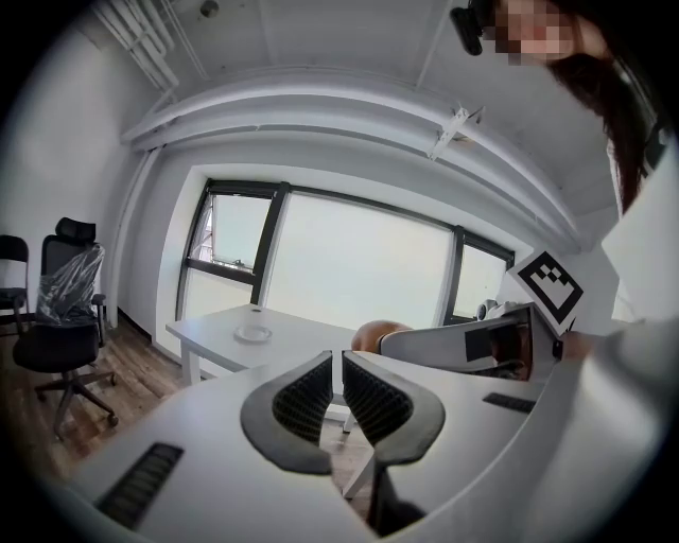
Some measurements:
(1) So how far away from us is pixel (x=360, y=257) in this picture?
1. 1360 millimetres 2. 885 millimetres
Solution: 1. 1360 millimetres
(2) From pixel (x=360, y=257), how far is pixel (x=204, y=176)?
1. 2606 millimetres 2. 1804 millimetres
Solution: 2. 1804 millimetres
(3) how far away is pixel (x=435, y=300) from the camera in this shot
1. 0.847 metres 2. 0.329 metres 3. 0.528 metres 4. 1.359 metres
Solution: 4. 1.359 metres
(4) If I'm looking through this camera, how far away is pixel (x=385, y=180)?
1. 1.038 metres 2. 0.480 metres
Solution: 1. 1.038 metres
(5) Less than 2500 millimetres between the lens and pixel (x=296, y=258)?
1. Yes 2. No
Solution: 1. Yes
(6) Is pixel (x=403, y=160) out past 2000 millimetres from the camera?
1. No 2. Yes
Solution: 1. No
